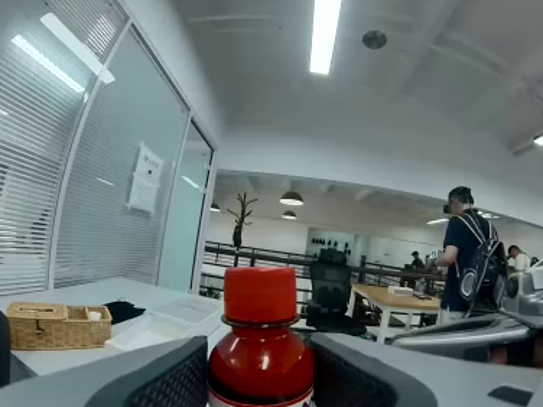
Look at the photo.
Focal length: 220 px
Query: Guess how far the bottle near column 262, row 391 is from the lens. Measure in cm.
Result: about 7.0 cm
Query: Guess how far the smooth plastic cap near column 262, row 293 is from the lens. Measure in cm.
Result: about 7.7 cm
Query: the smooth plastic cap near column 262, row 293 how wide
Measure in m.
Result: about 0.028 m
